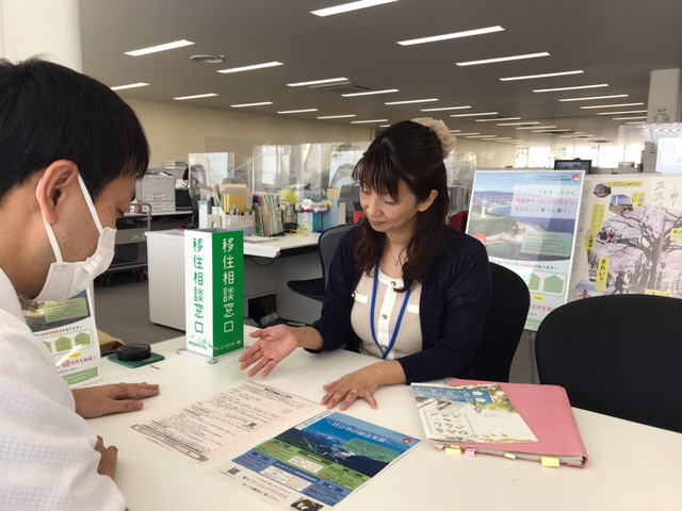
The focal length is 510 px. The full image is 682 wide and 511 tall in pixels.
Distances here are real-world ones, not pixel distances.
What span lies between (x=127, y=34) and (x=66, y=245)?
6.46 metres

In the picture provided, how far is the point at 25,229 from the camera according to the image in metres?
0.64

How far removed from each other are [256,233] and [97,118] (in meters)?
3.71

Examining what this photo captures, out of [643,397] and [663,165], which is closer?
[643,397]

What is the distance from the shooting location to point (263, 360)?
127 centimetres

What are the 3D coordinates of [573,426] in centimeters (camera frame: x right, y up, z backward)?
(46, -34, -100)

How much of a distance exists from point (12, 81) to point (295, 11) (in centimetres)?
502

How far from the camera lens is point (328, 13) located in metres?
5.14

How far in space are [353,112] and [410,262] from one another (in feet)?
39.7

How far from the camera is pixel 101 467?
809 mm

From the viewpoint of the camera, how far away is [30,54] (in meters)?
1.84

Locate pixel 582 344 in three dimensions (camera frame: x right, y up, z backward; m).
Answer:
(0.65, -0.24, -1.36)

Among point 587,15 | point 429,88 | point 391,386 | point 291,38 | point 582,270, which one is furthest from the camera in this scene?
point 429,88

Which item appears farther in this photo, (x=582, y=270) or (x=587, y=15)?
(x=587, y=15)

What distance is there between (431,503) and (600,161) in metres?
14.3

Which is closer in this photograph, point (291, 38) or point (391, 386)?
point (391, 386)

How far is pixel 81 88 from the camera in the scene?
2.14ft

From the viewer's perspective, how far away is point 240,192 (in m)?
4.20

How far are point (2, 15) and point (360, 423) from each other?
1.78m

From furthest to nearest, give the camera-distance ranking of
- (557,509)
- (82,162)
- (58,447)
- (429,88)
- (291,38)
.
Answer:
1. (429,88)
2. (291,38)
3. (557,509)
4. (82,162)
5. (58,447)

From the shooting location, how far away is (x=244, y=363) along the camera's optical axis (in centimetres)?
127

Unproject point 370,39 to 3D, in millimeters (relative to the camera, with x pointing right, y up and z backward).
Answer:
(353, 2598, -6098)

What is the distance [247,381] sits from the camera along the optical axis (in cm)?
124
